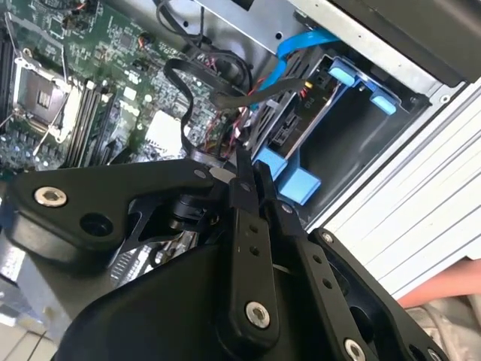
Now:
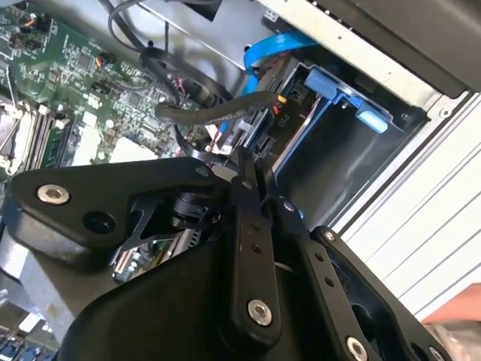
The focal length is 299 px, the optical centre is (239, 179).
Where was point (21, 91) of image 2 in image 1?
[70, 67]
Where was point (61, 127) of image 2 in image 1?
[105, 101]
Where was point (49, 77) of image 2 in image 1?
[94, 54]
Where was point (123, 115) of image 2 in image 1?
[160, 90]
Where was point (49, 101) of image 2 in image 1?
[94, 77]
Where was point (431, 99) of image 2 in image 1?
[433, 88]
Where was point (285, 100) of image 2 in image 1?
[311, 85]
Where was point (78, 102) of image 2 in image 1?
[120, 78]
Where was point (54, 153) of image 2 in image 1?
[99, 124]
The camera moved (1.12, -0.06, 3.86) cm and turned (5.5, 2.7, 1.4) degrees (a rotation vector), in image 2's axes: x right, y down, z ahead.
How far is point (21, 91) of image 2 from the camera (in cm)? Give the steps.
Same point in image 1: (70, 67)
Lens distortion: small
Without the rotation = (70, 67) rotated by (-5.5, -2.7, -1.4) degrees = (54, 100)
Parallax in x = 54 - 21 = 33 px
Pixels from centre = 54 - 239 = -185 px
Depth = (focal length * move right - pixels from centre * move ahead) / parallax = (299 * 1.12 - (-185) * 3.86) / 33 = (334.88 - (-714.1)) / 33 = 1048.98 / 33 = 31.8 cm
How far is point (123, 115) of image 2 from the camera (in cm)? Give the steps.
Same point in image 1: (160, 90)
Lens distortion: small
Without the rotation = (160, 90) rotated by (-5.5, -2.7, -1.4) degrees = (145, 122)
Parallax in x = 145 - 123 = 22 px
Pixels from centre = 145 - 239 = -94 px
Depth = (focal length * move right - pixels from centre * move ahead) / parallax = (299 * 1.12 - (-94) * 3.86) / 22 = (334.88 - (-362.84)) / 22 = 697.72 / 22 = 31.7 cm
